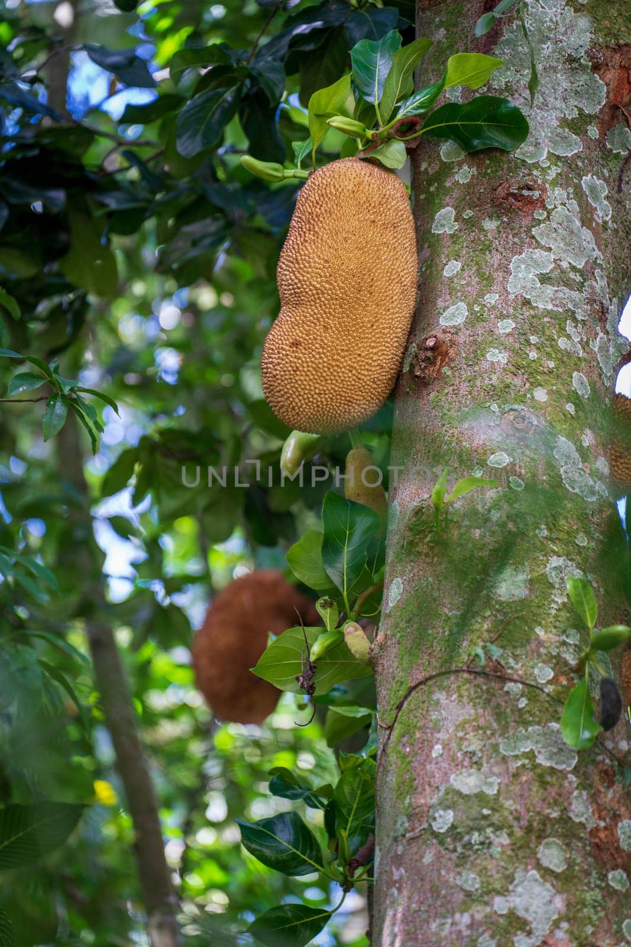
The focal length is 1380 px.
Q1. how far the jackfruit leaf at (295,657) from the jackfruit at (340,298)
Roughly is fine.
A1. about 0.5 metres

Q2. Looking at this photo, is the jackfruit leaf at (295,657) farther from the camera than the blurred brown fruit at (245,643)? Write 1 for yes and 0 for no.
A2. 0

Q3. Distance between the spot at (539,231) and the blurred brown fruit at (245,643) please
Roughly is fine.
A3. about 1.3 metres

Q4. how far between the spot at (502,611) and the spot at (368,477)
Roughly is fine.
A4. about 0.5 metres

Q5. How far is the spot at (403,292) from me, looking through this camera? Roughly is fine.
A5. about 1.7 metres

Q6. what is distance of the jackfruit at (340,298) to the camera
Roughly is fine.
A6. about 1.7 metres

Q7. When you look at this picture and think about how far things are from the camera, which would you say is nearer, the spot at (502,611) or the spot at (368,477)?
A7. the spot at (502,611)

